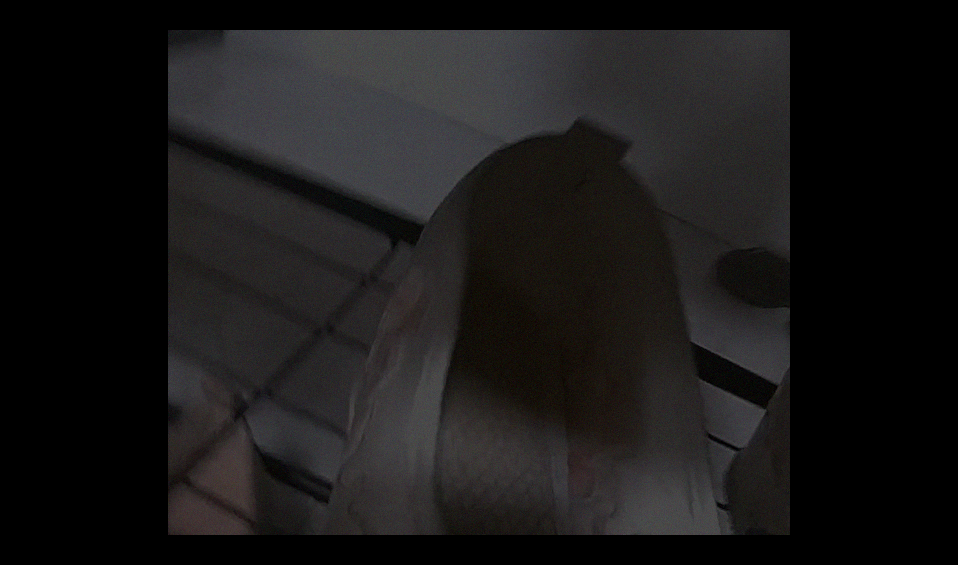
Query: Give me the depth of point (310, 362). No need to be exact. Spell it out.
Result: Sixty-six centimetres.
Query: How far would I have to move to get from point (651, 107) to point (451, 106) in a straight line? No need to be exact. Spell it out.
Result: Forty-two centimetres.
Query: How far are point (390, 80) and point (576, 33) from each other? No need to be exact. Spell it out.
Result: Forty-two centimetres.
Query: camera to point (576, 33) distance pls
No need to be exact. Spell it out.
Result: One hundred thirty-four centimetres.
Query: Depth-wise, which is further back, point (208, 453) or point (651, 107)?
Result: Point (651, 107).
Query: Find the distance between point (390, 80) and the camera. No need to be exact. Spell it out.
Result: One hundred forty-seven centimetres.
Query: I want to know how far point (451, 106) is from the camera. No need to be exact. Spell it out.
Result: One hundred forty-seven centimetres.
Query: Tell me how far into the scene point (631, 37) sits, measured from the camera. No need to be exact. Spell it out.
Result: One hundred thirty-one centimetres.
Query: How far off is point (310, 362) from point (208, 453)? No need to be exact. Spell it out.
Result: Thirty-five centimetres.
